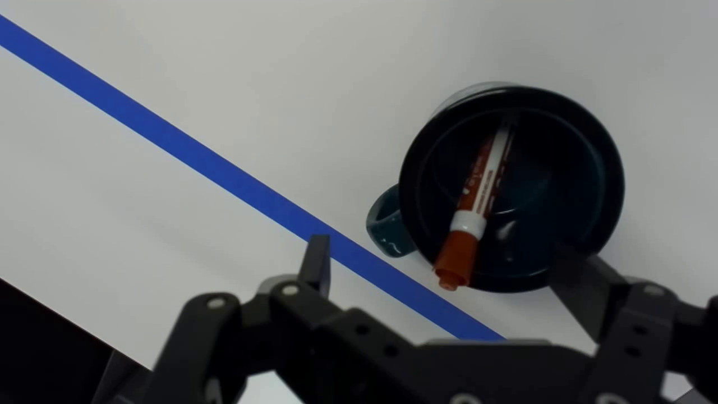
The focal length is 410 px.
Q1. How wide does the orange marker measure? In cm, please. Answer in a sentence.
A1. The breadth of the orange marker is about 1.6 cm.

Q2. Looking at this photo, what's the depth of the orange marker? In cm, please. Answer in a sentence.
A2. From the look of it, the orange marker is 19.6 cm from the camera.

